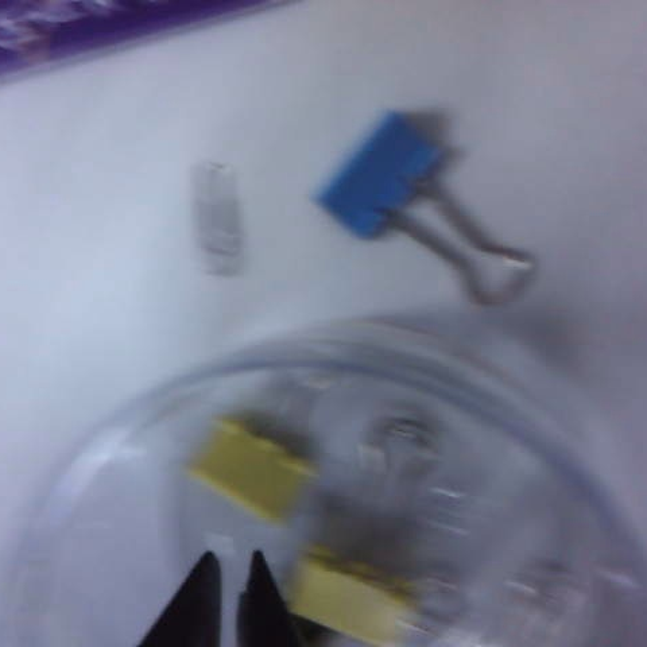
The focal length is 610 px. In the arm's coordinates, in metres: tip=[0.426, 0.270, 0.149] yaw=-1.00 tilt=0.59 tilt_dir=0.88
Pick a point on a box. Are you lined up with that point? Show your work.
Box: at (328, 487)
Spot straight below the gripper: (305, 480)
Offset right in the image ~ 0.005 m
Offset up in the image ~ -0.003 m
Image right, in the arm's axes = (cos(yaw), sin(yaw)) = (cos(-1.00), sin(-1.00)) = (0.540, -0.841)
Image up, in the arm's axes = (-sin(yaw), cos(yaw)) = (0.841, 0.540)
Move = offset right * image right + offset up * image up = 0.005 * (0.540, -0.841) + (-0.003) * (0.841, 0.540) = (0.000, -0.006) m
New position = tip + move = (0.426, 0.270) + (0.000, -0.006) = (0.426, 0.264) m
Distance to move = sqrt(0.000**2 + (-0.006)**2) = 0.006 m
Lined up (within 0.02 m)? 0.006 < 0.02, so yes
